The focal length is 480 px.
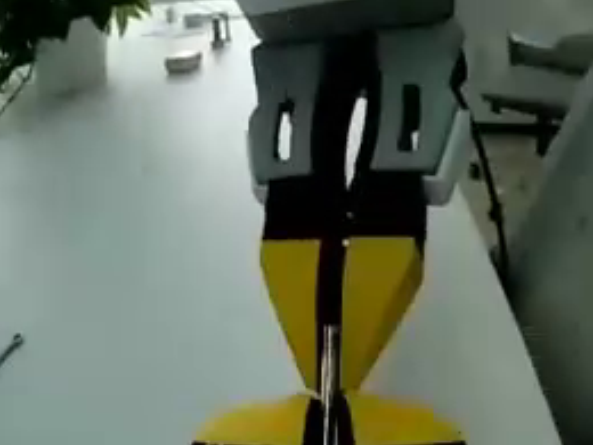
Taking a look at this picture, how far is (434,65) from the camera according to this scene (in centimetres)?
15.7

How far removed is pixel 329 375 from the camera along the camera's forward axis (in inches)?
5.38

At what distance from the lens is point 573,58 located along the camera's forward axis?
166.0cm

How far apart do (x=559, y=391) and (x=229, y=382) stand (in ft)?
0.656

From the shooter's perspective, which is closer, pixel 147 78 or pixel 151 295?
pixel 151 295

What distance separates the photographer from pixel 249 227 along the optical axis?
15.21 inches

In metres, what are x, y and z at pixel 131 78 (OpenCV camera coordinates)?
(-0.301, -0.254, 0.807)

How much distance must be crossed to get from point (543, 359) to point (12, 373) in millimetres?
337

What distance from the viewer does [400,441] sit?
0.087 m

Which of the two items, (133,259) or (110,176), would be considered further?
(110,176)

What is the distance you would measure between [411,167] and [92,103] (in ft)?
2.203

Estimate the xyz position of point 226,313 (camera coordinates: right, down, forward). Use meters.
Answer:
(-0.045, 0.059, 0.304)

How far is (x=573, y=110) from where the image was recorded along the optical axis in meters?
0.282

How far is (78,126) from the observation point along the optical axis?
0.608 metres

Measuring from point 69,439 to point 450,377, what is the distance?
0.211m

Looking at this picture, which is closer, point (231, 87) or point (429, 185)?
point (429, 185)

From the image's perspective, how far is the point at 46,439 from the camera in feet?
0.717

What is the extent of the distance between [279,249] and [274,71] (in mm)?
70

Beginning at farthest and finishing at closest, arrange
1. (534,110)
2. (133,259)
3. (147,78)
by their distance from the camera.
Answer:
1. (534,110)
2. (147,78)
3. (133,259)

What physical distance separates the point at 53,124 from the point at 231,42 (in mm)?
513

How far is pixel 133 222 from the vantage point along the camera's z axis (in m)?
0.400

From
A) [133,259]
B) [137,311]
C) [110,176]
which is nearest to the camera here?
[137,311]

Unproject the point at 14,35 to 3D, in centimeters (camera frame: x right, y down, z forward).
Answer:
(-45.1, -28.5, 62.7)
